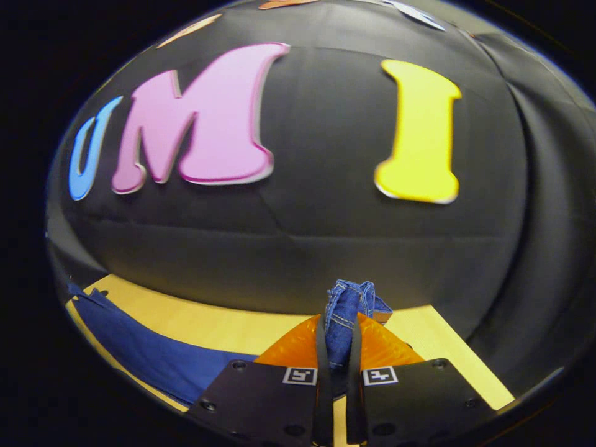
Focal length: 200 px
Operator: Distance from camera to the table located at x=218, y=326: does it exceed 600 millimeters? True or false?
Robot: false
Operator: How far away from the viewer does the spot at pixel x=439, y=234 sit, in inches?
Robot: Depth: 12.4 inches.
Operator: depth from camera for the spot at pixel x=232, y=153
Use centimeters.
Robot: About 25.9 centimeters.
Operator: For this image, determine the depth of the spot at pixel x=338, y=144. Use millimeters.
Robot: Depth: 262 millimeters.
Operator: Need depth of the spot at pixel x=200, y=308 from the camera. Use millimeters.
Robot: 415 millimeters from the camera.
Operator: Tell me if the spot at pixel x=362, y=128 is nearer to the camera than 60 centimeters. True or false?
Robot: true
